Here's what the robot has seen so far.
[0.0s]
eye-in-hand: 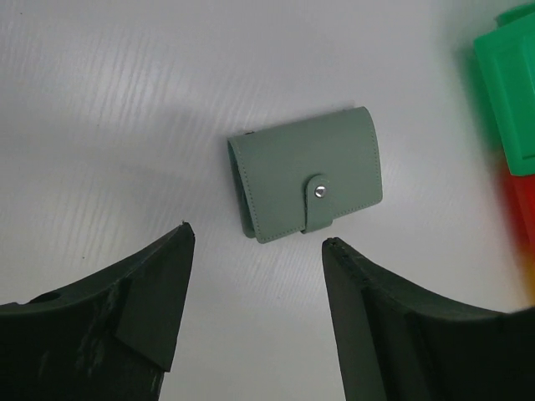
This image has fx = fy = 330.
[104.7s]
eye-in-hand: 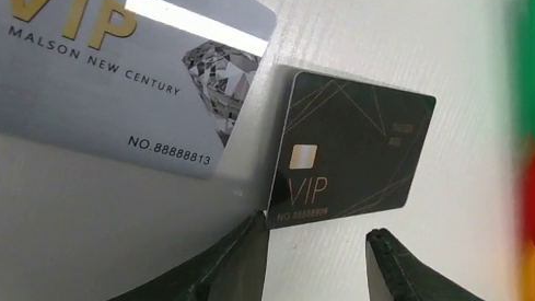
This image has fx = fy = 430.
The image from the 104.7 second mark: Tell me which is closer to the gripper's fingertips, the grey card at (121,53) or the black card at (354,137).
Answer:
The black card.
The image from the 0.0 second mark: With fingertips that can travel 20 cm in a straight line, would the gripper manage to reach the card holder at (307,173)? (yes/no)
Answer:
Yes.
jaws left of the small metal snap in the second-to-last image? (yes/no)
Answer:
Yes.
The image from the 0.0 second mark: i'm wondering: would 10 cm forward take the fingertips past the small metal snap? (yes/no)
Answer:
Yes.
